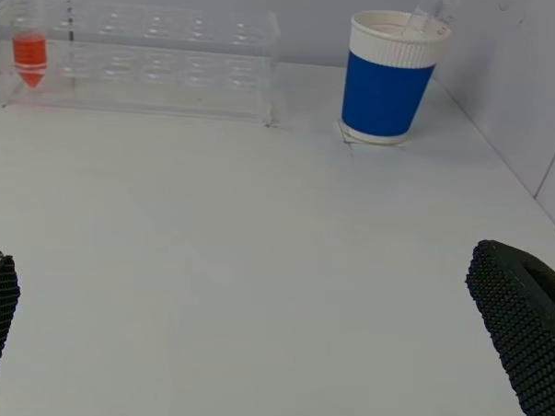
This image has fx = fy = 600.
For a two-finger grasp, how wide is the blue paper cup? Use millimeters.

63 millimetres

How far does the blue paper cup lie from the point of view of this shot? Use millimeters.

456 millimetres

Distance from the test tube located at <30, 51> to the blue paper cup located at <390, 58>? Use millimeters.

292 millimetres

